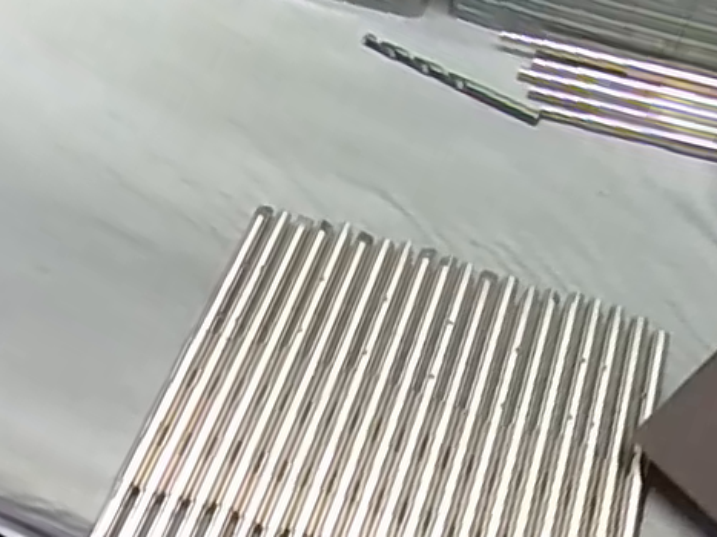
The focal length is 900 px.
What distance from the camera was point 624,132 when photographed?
0.476 meters

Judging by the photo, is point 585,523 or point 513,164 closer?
point 585,523

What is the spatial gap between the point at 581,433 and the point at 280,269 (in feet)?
0.490

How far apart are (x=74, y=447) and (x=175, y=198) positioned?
0.129 metres

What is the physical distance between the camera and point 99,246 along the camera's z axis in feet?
1.365

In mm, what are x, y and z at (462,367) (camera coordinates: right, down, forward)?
(45, 43, 390)

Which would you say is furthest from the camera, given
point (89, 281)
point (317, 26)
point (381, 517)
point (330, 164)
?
point (317, 26)

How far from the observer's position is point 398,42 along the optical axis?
1.639 ft

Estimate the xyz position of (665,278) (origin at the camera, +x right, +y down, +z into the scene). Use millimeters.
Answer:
(144, 5, 426)

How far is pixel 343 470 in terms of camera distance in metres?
0.360

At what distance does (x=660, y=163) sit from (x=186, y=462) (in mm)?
279

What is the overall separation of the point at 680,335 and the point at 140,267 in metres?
0.246

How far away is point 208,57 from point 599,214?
220mm

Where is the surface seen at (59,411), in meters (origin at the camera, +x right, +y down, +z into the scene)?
(-0.123, 0.059, 0.370)

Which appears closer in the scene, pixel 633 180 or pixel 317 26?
pixel 633 180

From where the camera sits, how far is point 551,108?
479mm

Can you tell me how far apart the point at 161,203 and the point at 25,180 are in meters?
0.067

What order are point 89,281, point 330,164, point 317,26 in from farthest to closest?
1. point 317,26
2. point 330,164
3. point 89,281

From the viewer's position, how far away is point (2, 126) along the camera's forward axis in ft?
1.451

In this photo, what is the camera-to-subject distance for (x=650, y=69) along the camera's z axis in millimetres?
495

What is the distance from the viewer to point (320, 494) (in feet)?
1.162

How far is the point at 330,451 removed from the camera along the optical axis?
1.195ft

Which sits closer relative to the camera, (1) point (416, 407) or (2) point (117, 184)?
(1) point (416, 407)
